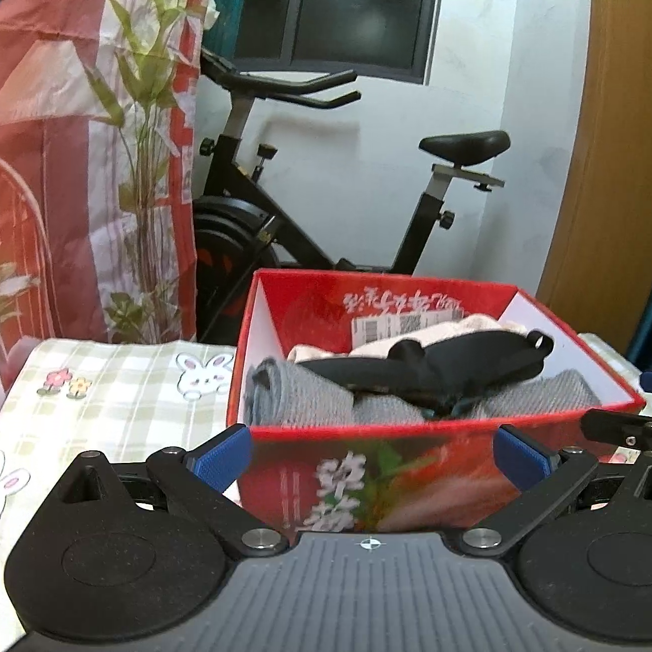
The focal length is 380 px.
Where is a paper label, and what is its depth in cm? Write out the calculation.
Pixel: (402, 323)
Opposite edges: (351, 334), (452, 307)
Apparent size = sqrt((452 - 351)**2 + (334 - 307)**2) = 105 px
Real size ~ 11.8 cm
Distance = focal length * real size / apparent size = 380 * 11.8 / 105 = 42.7 cm
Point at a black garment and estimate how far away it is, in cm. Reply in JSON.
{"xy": [428, 363], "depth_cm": 28.9}
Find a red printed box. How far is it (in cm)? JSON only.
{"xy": [378, 481], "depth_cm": 21.0}
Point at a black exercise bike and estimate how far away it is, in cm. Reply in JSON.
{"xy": [283, 219], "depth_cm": 98.6}
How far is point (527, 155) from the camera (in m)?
0.921
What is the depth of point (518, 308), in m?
0.417
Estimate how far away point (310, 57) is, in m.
1.066
